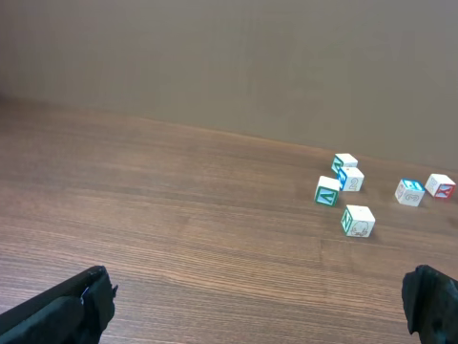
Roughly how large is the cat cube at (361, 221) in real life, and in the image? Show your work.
Real span: about 4.0 cm
Endpoints: (342, 221), (374, 221)
Span in the image = 374 - 342 = 32 px
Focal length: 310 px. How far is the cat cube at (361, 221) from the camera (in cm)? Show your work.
Distance from the camera = focal length * real span / span in the image = 310 * 4.0 / 32 = 38.8 cm
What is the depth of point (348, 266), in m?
0.350
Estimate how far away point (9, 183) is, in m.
0.377
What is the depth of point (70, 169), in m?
0.424
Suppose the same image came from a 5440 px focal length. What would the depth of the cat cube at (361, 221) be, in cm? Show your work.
Distance from the camera = focal length * real span / span in the image = 5440 * 4.0 / 32 = 680.0 cm
